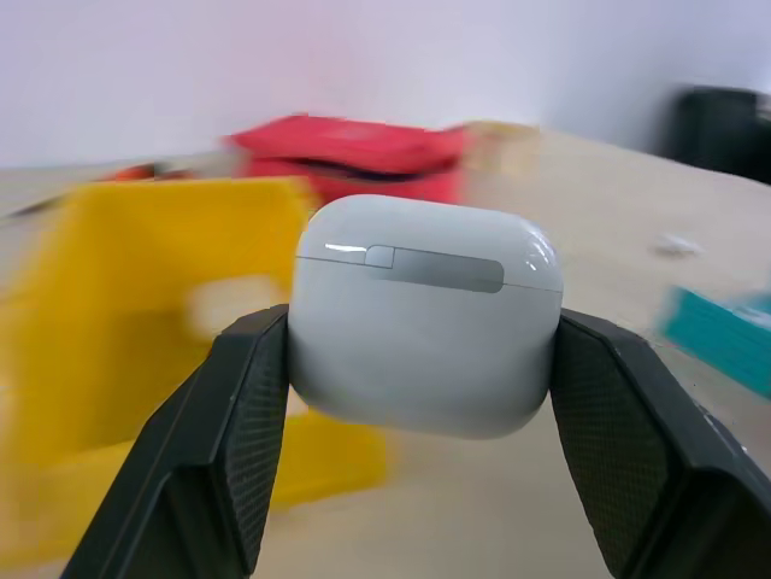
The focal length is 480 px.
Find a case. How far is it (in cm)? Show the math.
Location: (422, 315)
Edge pixels: (292, 299), (555, 334)
Size in pixels = sqrt((555 - 292)**2 + (334 - 299)**2) = 265 px
Real size ~ 4.9 cm
Distance from the camera = focal length * real size / size in pixels = 480 * 4.9 / 265 = 8.9 cm
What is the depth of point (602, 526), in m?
0.071
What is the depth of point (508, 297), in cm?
8.6
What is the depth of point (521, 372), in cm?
8.6
